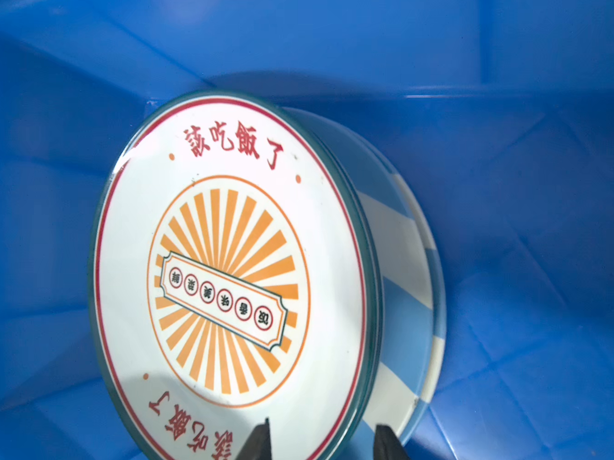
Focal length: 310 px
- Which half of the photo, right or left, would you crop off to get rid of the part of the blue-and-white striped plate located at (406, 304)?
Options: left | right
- right
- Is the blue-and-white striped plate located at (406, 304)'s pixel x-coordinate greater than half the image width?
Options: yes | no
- yes
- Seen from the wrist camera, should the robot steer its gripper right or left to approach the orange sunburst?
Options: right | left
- left
